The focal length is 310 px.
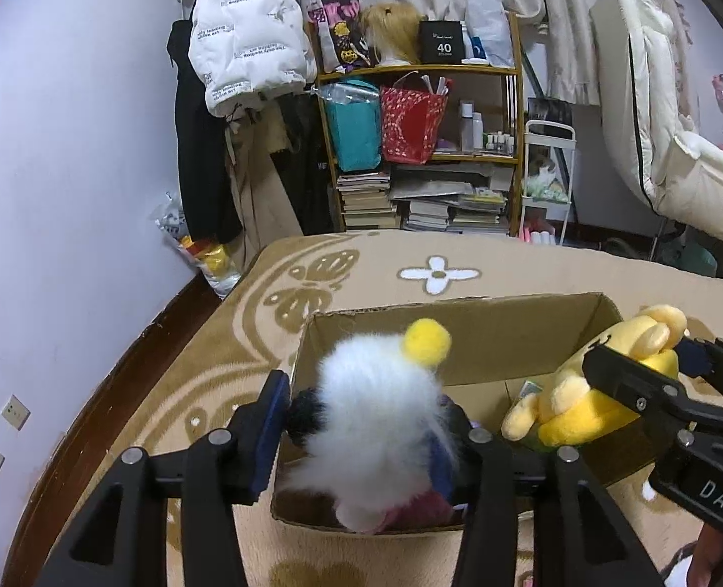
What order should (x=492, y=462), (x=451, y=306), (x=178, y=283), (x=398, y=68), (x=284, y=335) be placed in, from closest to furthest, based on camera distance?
(x=492, y=462)
(x=451, y=306)
(x=284, y=335)
(x=398, y=68)
(x=178, y=283)

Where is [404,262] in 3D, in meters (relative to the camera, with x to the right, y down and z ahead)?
(0.065, -0.047, 0.460)

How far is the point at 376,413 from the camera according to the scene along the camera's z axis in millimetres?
83

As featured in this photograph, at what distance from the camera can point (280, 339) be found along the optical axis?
371 millimetres

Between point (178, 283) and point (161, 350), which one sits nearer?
point (161, 350)

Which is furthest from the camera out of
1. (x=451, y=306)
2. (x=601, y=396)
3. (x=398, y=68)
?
(x=398, y=68)

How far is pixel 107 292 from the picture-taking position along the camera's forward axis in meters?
0.777

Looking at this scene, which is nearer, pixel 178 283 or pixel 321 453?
pixel 321 453

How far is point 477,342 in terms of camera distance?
23.1 centimetres

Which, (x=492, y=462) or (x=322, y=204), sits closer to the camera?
(x=492, y=462)

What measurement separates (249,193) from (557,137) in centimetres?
109.6

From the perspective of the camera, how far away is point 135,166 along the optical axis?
31.19 inches

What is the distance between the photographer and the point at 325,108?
34.68 inches

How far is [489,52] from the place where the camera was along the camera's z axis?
69.9cm

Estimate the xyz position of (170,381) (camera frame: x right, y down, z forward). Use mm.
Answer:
(-246, 114, 329)

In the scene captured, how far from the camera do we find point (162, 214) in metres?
0.895

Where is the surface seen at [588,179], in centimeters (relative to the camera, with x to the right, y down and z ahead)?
(103.6, -51.6, 104.0)

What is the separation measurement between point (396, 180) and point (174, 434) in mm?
1053

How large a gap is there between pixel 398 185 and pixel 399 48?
0.519 meters

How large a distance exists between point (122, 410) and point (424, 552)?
1107 mm

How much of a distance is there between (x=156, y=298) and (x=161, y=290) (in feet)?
0.131

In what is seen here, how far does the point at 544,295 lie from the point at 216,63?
32.61 inches

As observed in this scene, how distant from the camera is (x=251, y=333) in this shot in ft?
1.273
